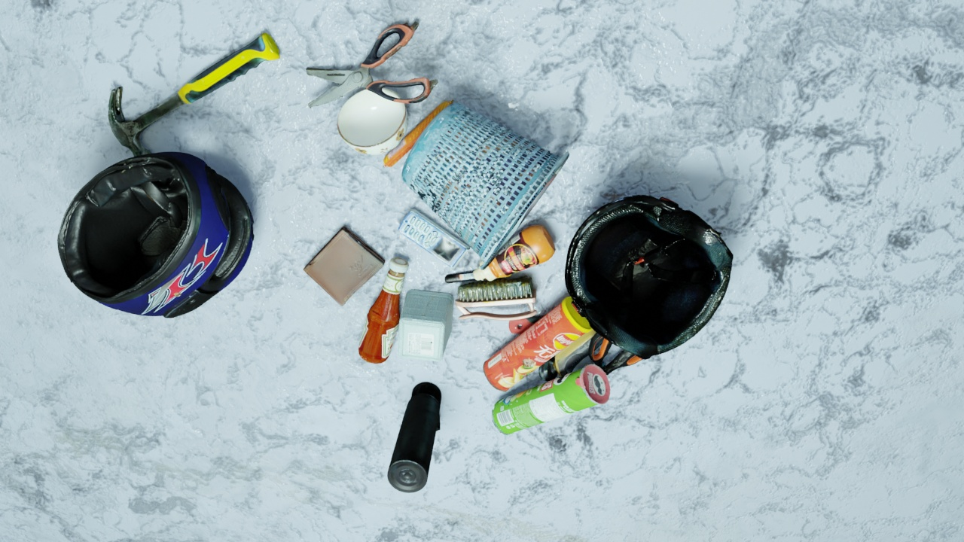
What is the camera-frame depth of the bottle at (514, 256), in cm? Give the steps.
Opposite edges: (476, 280), (541, 224)
Real size parallel to the image plane ≈ 14.8 cm
Apparent size = √((541 − 476)² + (280 − 224)²) = 86 px
Focal length ≈ 690 px
Distance = focal length × real size ÷ apparent size = 690 × 14.8 ÷ 86 = 118.7 cm
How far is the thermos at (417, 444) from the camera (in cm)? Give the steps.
Opposite edges: (429, 382), (403, 492)
Real size parallel to the image plane ≈ 20.3 cm
Apparent size = √((429 − 403)² + (492 − 382)²) = 113 px
Distance = focal length × real size ÷ apparent size = 690 × 20.3 ÷ 113 = 124.0 cm
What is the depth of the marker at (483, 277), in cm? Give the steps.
Opposite edges: (444, 280), (509, 276)
Real size parallel to the image plane ≈ 11.7 cm
Apparent size = √((509 − 444)² + (280 − 276)²) = 65 px
Distance = focal length × real size ÷ apparent size = 690 × 11.7 ÷ 65 = 124.2 cm
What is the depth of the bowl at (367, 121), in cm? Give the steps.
Opposite edges: (337, 121), (406, 121)
Real size parallel to the image plane ≈ 11.1 cm
Apparent size = 406 − 337 = 69 px
Distance = focal length × real size ÷ apparent size = 690 × 11.1 ÷ 69 = 111.0 cm
